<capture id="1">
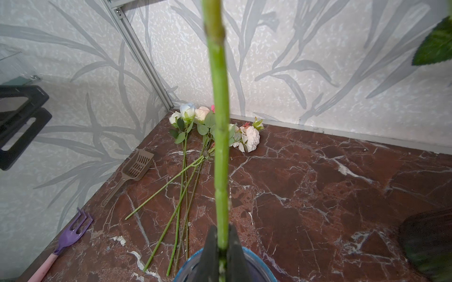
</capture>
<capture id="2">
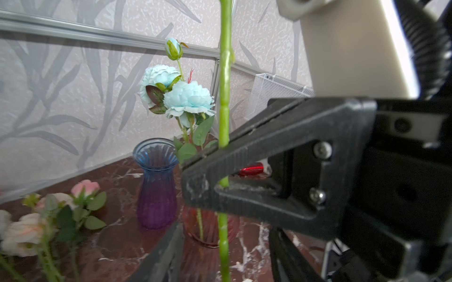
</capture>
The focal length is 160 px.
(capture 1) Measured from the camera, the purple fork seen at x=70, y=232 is 46.0 centimeters away.
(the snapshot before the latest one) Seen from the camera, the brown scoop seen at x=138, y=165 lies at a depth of 56.7 centimeters.
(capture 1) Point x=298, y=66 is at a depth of 40.9 centimeters.
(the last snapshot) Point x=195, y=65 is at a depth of 71.9 centimeters.
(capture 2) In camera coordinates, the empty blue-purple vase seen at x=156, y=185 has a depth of 36.3 centimeters.
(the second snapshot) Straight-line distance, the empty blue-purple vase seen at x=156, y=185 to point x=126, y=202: 19.6 centimeters.
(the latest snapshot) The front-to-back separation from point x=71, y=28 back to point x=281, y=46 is 27.6 centimeters.
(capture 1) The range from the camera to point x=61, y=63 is 46.1 centimeters.
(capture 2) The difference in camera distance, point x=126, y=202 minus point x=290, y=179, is 38.5 centimeters.
